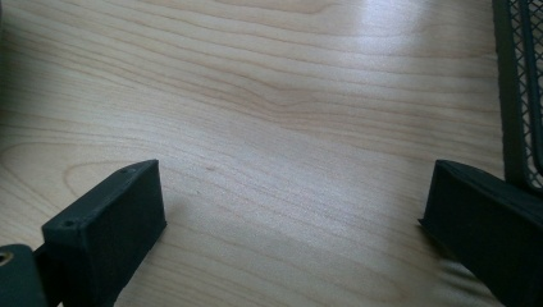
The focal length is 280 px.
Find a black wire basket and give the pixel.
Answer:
(519,83)

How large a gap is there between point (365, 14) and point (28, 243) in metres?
0.175

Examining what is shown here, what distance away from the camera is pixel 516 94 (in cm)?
7.8

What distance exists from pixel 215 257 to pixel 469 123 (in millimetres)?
112

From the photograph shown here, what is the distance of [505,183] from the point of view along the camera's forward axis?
0.216 ft

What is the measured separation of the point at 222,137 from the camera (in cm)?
11.2

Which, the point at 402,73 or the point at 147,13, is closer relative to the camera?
the point at 402,73

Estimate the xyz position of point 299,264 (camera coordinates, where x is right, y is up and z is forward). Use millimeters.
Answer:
(9, -36, 90)

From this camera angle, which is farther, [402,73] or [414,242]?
[402,73]

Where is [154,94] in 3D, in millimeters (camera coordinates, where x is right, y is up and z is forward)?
(-51, 26, 122)

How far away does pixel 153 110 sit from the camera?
118 mm

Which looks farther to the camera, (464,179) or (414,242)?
(414,242)

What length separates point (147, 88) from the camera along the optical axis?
12.3cm

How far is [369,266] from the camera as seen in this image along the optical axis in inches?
3.50

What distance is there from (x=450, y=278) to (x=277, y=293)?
5.5 cm

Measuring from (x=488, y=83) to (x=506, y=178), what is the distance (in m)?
0.079

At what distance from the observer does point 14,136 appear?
0.113 metres

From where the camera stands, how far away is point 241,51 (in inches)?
5.24
